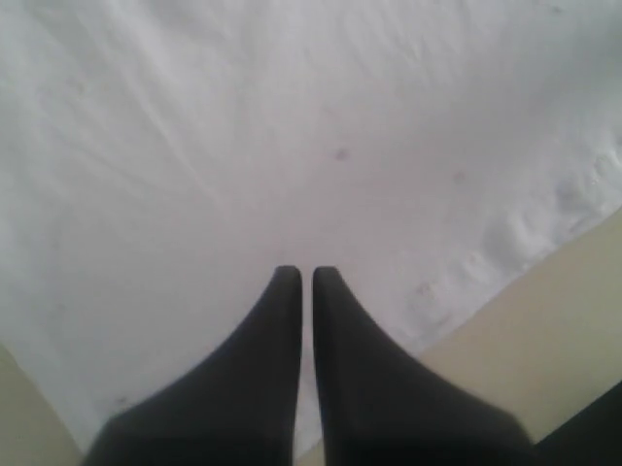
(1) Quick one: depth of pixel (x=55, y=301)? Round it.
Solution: 19 cm.
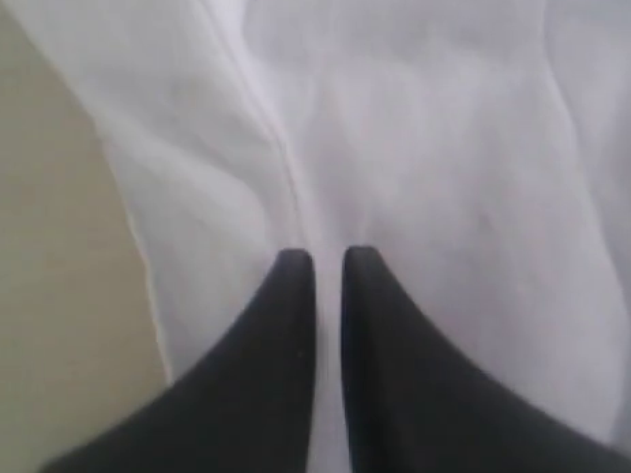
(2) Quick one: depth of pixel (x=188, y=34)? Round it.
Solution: 16 cm.
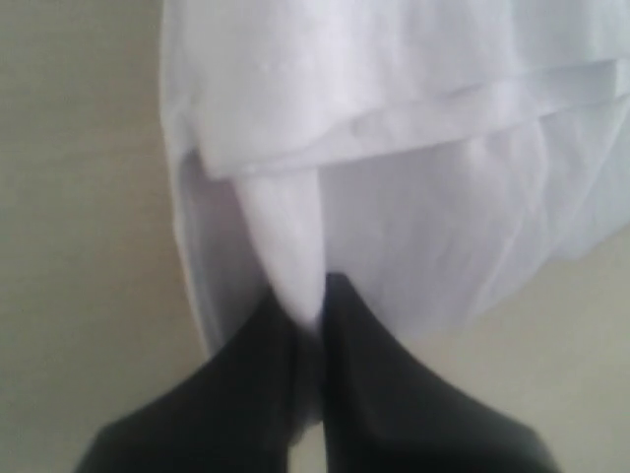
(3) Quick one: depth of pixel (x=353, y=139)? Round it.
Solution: 14 cm.
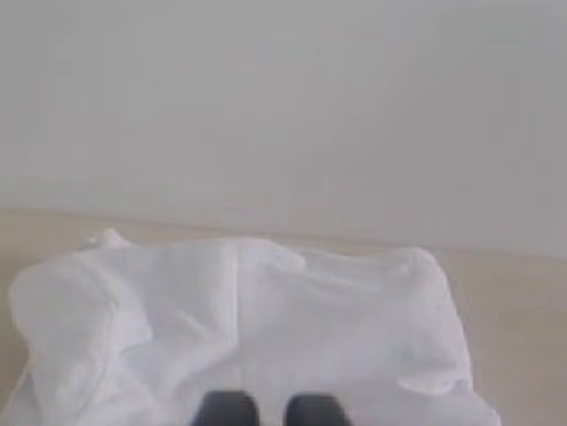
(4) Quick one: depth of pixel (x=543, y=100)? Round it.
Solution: 69 cm.
